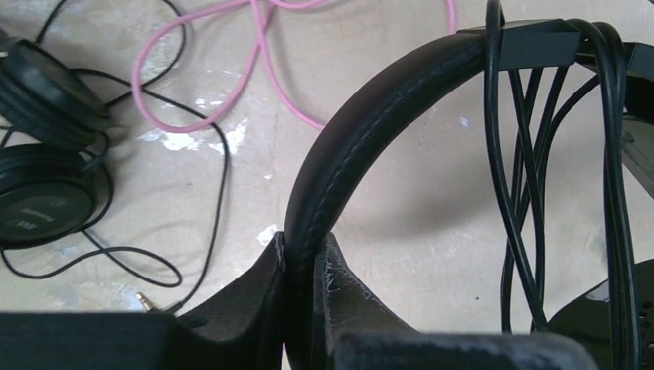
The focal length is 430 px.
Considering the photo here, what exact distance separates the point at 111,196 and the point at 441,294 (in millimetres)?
239

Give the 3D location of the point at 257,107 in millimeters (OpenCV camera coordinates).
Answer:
(-46, -51, 283)

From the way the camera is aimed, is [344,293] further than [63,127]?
No

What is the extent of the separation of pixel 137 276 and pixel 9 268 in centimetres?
9.4

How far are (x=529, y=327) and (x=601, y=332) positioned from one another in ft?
0.472

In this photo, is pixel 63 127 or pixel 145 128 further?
pixel 145 128

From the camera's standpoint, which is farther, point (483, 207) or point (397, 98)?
point (483, 207)

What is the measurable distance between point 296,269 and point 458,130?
205mm

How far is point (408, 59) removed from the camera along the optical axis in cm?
11.7

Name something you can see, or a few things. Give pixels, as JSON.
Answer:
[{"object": "band", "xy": [372, 106]}]

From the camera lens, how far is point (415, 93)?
0.108 metres

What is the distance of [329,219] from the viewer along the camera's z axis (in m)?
0.116

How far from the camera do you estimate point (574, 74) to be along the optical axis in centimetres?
27.3

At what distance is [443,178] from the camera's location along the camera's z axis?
28.7cm

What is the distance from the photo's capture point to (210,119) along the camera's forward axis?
10.69 inches

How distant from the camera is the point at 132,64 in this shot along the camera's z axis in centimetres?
28.0

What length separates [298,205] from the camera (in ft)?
0.390

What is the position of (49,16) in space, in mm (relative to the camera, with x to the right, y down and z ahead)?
(-181, -110, 275)
